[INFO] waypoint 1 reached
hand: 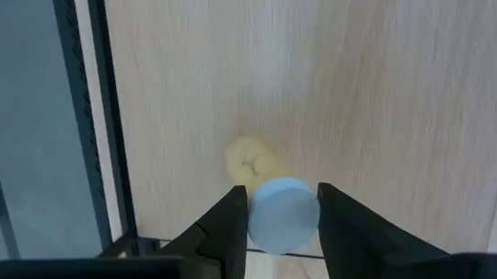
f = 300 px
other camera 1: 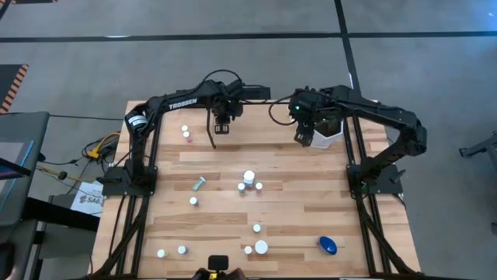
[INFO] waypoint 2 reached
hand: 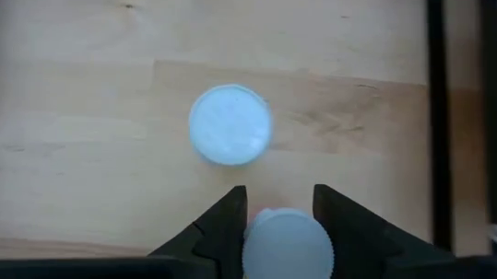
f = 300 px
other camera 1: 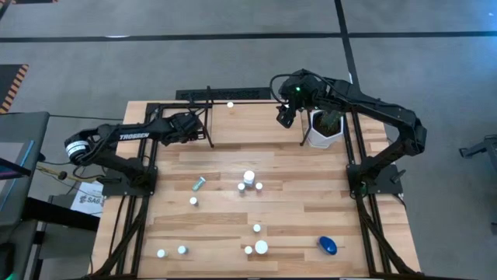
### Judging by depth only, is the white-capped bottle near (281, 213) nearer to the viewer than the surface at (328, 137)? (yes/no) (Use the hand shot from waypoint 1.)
yes

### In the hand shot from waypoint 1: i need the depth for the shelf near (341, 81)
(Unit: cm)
The camera is 14.4 cm from the shelf near (341, 81).

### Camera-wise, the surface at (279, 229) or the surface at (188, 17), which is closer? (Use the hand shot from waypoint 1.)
That would be the surface at (279, 229).

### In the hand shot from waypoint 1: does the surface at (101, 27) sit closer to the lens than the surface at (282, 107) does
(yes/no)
no

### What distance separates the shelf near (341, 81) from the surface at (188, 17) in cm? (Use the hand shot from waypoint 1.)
They're about 8.3 cm apart.

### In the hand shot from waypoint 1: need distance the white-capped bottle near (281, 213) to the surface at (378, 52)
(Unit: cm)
About 9.1 cm, straight-line.

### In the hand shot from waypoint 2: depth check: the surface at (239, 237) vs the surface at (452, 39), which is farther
Looks like the surface at (452, 39).

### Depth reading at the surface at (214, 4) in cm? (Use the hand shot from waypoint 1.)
It's about 14.9 cm away.

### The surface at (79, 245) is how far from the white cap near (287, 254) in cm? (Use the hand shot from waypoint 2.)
My estimate is 11.5 cm.

